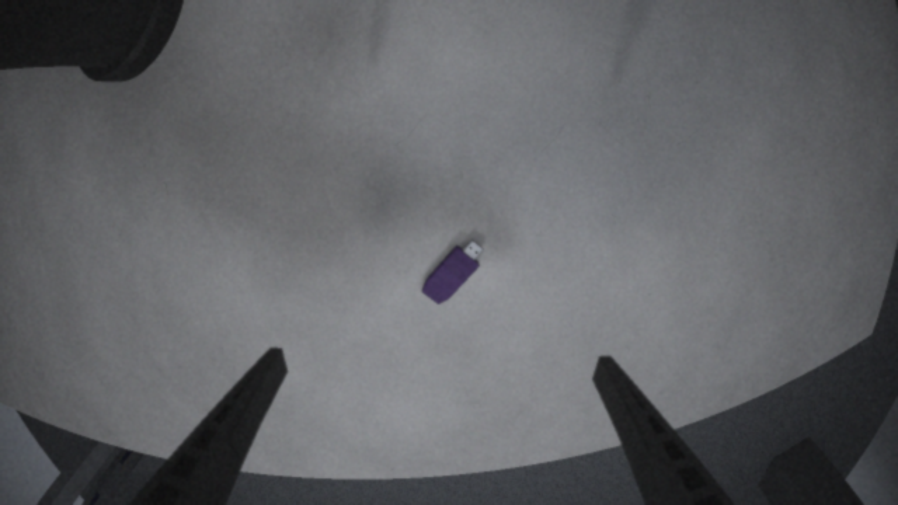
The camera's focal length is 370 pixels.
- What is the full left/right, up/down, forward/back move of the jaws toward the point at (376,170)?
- left by 3.1 cm, up by 4.8 cm and forward by 8.3 cm
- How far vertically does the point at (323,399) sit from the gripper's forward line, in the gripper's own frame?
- down by 9.3 cm
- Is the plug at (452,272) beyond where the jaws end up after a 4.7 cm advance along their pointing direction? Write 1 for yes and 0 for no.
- 1
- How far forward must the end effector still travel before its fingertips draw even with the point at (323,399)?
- 7.7 cm
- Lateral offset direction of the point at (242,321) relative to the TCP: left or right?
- left
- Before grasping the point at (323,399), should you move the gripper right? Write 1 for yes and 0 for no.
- 0
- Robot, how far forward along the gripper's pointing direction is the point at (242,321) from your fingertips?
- 8.0 cm
